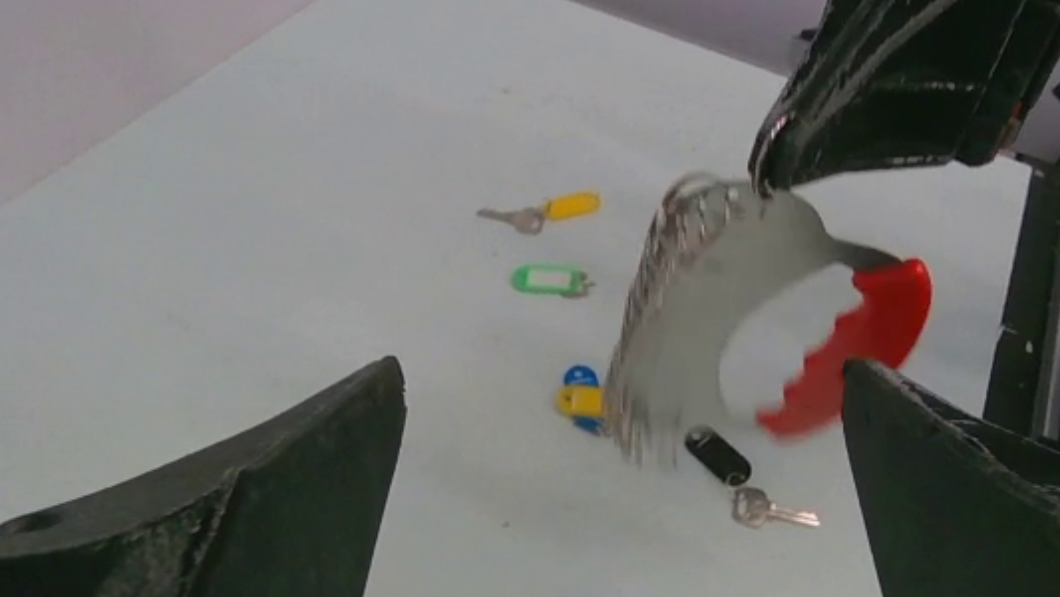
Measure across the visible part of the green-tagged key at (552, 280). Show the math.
Physical span ≈ 5.8 cm
Edges: (512, 276), (591, 284)
Span in the image = sqrt((591 - 512)^2 + (284 - 276)^2) = 79 px
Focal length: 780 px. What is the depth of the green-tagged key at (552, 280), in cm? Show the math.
Distance from the camera = focal length * physical span / span in the image = 780 * 5.8 / 79 = 57.3 cm
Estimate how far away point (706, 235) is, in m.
0.199
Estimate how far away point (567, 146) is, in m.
0.668
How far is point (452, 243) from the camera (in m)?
0.584
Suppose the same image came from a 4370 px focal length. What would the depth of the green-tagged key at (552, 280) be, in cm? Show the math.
Distance from the camera = focal length * physical span / span in the image = 4370 * 5.8 / 79 = 320.8 cm
